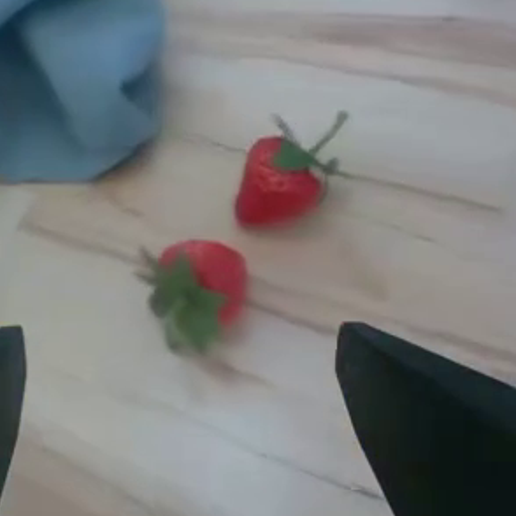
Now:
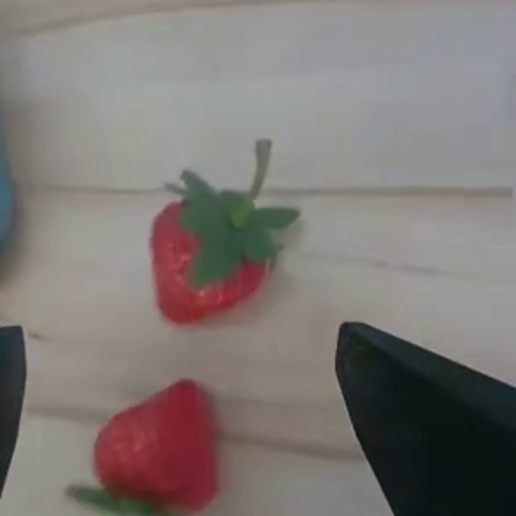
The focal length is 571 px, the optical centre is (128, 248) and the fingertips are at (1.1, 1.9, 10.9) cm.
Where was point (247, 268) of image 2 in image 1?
[308, 176]
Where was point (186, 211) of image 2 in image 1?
[276, 142]
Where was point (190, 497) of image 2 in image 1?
[219, 301]
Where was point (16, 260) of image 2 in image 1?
[139, 167]
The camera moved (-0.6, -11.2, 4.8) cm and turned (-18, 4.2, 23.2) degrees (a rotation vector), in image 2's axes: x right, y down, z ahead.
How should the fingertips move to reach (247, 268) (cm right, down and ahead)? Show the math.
Same point in image 1: (308, 176)
Lens distortion: small
Without the rotation = (308, 176) rotated by (18, -4.2, -23.2) degrees = (197, -78)
Shift in y = -78 - 268 = -346 px
Pixels from centre = -78 - 248 = -326 px
Depth = (focal length × move down - pixels from centre × move ahead) / shift = (571 × (-11.2) - (-326) × 4.8) / (-346) = (-6395.2 - (-1564.8)) / (-346) = -4830.4 / (-346) = 14.0 cm
Right of the camera = (x - centre x) × depth / focal length = (247 - 128) × 14.0 / 571 = 2.9 cm
Down from the camera = (y - centre y) × depth / focal length = (268 - 248) × 14.0 / 571 = 0.5 cm
Offset = (right, down, depth) - fingertips = (2.9, 0.5, 14.0) - (1.1, 1.9, 10.9) = (1.8, -1.4, 3.1) cm
Is that point where the fingertips would close? no
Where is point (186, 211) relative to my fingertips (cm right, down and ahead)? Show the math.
Same point in image 1: (276, 142)
Lens distortion: small
Without the rotation = (276, 142) rotated by (18, -4.2, -23.2) degrees = (151, -104)
Shift in y = -104 - 211 = -315 px
Pixels from centre = -104 - 248 = -352 px
Depth = (focal length × move down - pixels from centre × move ahead) / shift = (571 × (-11.2) - (-352) × 4.8) / (-315) = (-6395.2 - (-1689.6)) / (-315) = -4705.6 / (-315) = 14.9 cm
Right of the camera = (x - centre x) × depth / focal length = (186 - 128) × 14.9 / 571 = 1.5 cm
Down from the camera = (y - centre y) × depth / focal length = (211 - 248) × 14.9 / 571 = -1.0 cm
Offset = (right, down, depth) - fingertips = (1.5, -1.0, 14.9) - (1.1, 1.9, 10.9) = (0.4, -2.9, 4.0) cm
Is that point where the fingertips would close? no
